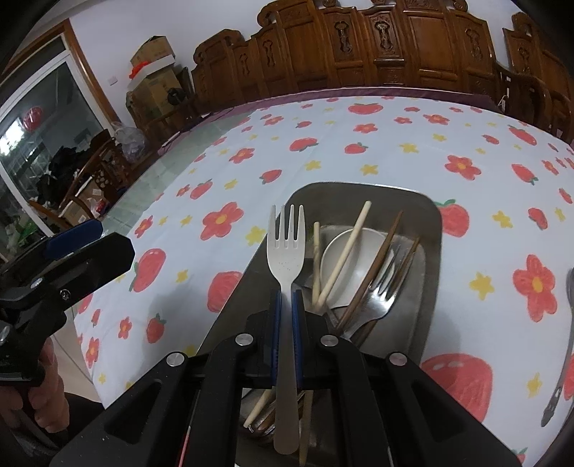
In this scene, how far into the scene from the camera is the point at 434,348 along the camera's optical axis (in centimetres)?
11.9

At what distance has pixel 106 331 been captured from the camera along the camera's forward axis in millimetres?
231

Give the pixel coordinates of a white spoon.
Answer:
[350,273]

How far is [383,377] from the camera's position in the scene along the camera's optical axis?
0.205 ft

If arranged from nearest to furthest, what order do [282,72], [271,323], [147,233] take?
[271,323]
[147,233]
[282,72]

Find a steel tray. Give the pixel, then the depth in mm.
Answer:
(359, 188), 168 mm

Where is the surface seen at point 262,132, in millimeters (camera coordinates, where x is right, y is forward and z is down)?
(-55, 467, -255)

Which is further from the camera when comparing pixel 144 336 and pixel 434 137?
pixel 434 137

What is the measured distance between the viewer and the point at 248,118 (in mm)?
606

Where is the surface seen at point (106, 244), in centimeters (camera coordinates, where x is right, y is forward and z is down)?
(-7.7, 7.2, 0.1)

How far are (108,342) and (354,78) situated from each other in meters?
1.355

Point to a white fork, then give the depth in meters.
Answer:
[287, 248], 0.145 meters

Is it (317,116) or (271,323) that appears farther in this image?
(317,116)

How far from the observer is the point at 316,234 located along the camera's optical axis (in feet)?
0.625

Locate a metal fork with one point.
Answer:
(386, 287)

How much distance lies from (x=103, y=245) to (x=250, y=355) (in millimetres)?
76

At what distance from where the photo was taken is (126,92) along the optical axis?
49.63 inches

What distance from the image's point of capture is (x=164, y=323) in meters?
0.211

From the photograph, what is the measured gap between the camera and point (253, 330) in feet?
0.289

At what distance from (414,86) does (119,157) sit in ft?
5.514

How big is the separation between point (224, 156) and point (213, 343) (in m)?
0.415
